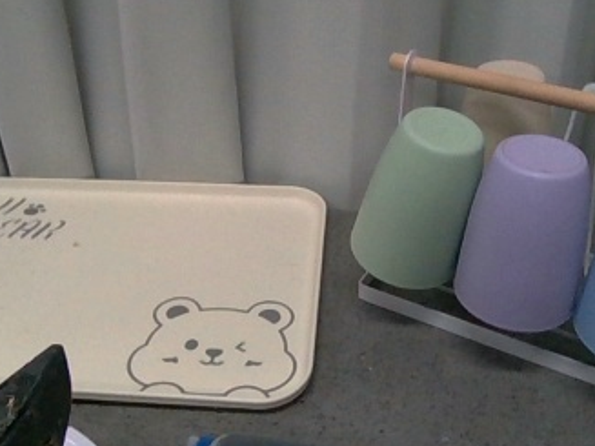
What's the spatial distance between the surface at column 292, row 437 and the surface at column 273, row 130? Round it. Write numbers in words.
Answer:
Thirty-one centimetres.
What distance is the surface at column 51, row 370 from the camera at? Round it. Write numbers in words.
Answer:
Nine centimetres.
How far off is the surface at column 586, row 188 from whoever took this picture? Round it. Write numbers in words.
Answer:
Forty-two centimetres.
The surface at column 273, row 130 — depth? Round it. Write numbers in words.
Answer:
Sixty-seven centimetres.
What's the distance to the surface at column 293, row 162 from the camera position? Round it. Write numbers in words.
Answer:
Sixty-eight centimetres.
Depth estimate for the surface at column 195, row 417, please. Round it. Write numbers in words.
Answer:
Forty-seven centimetres.
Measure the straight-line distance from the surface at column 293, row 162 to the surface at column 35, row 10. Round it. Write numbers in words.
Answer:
Twenty-six centimetres.
